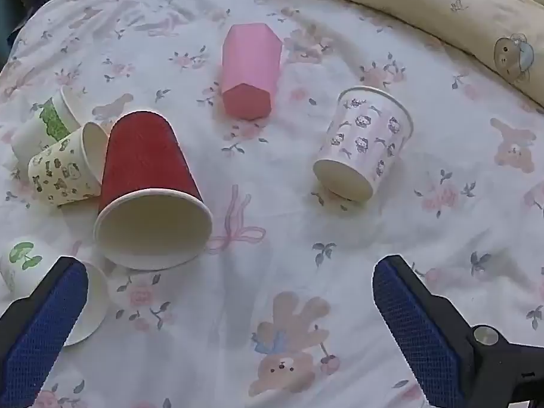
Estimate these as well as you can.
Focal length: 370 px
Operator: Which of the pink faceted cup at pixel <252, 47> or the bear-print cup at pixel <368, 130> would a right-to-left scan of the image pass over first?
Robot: the bear-print cup
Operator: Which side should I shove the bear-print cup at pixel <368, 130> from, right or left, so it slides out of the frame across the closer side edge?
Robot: left
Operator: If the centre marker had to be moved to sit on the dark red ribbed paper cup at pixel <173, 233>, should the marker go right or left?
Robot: left
